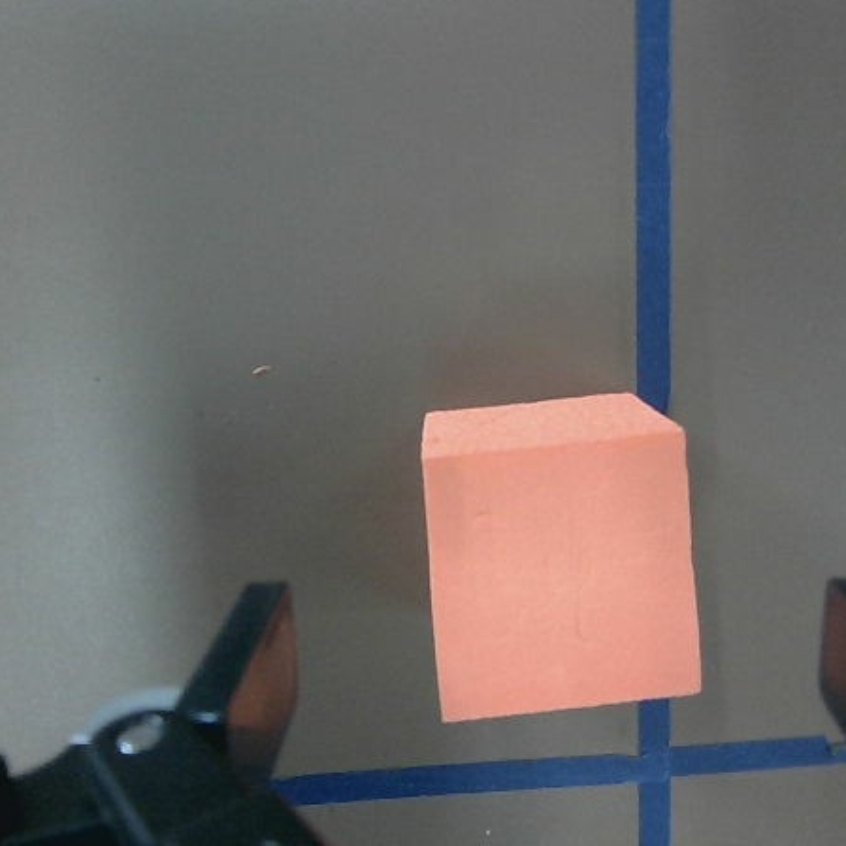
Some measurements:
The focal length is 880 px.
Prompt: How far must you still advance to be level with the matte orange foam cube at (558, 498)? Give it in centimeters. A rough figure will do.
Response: 4

